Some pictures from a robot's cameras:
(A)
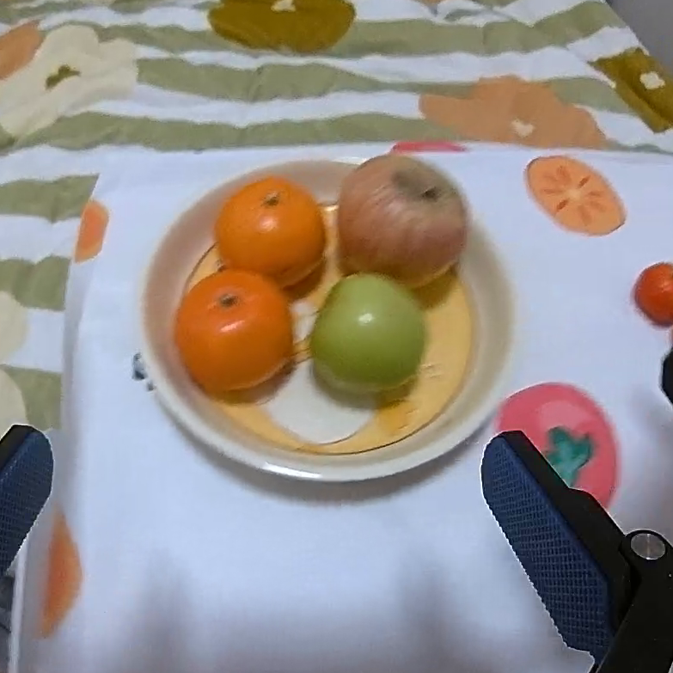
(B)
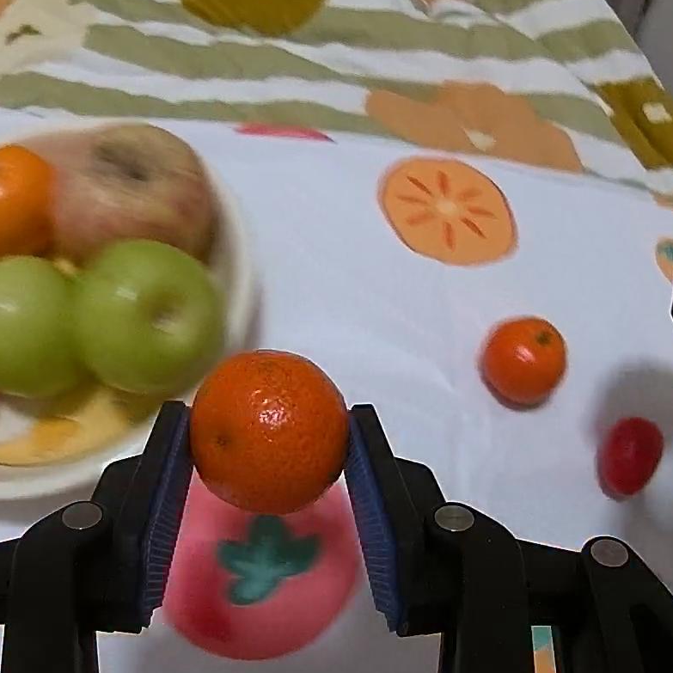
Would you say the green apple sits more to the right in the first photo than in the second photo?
yes

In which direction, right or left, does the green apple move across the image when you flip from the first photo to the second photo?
left

